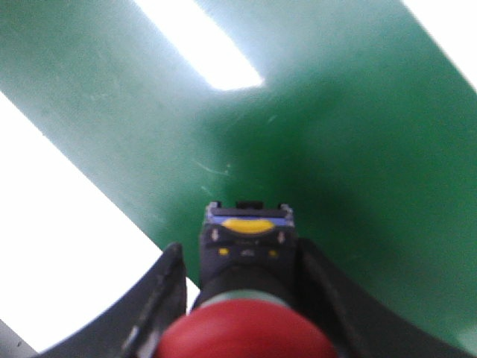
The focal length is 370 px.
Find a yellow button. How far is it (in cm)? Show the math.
Location: (261, 225)
Edge pixels: (222, 225), (273, 227)
Size in the image = sqrt((273 - 222)^2 + (227 - 225)^2) = 51 px
Actual size ≈ 1.5 cm
Depth = focal length * actual size / size in the image = 370 * 1.5 / 51 = 10.9 cm
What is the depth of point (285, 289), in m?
0.095
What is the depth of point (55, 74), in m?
0.168
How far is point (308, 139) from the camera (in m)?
0.165
